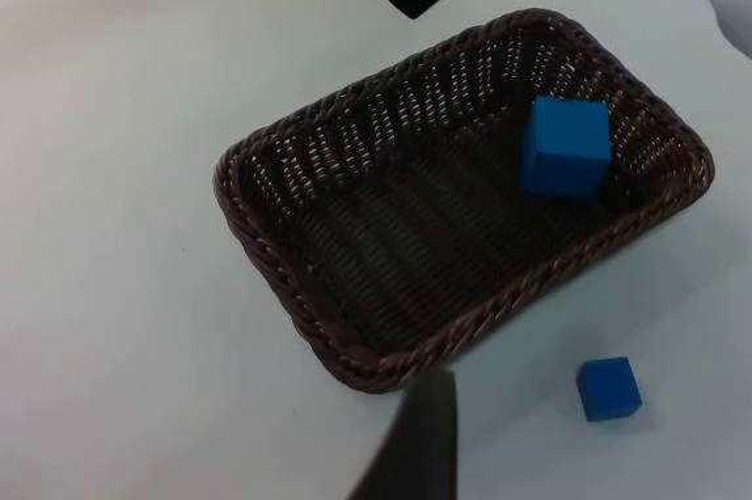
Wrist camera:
Would a sleeve tailored to the basket seen at (x=376, y=206) be too loose on the blue cube seen at (x=566, y=162)?
=> Yes
Answer true or false: the basket seen at (x=376, y=206) would be the shorter one if set beside the blue cube seen at (x=566, y=162).
=> False
If arms enter from the left and right edges of the photo and the nearer arm always does the grasp, should the right arm take the blue cube seen at (x=566, y=162)?
=> Yes
